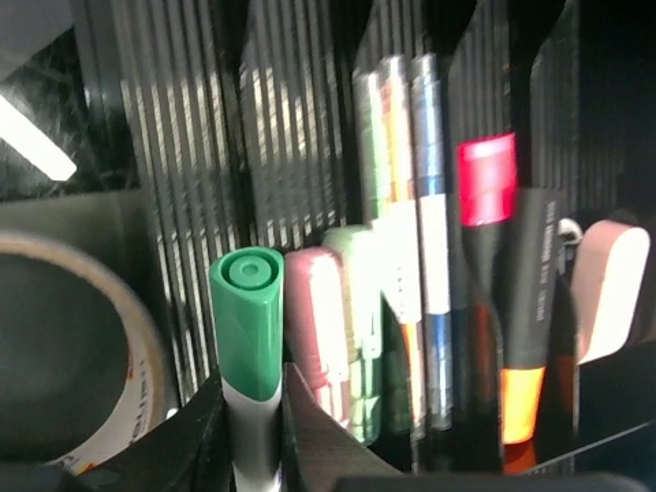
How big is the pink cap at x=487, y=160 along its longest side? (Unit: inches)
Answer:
1.3
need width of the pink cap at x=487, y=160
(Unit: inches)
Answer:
0.9
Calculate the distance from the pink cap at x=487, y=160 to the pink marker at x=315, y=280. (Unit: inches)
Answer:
3.6
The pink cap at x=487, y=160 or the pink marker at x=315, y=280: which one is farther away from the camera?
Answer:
pink cap
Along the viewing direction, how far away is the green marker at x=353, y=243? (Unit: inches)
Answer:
7.3
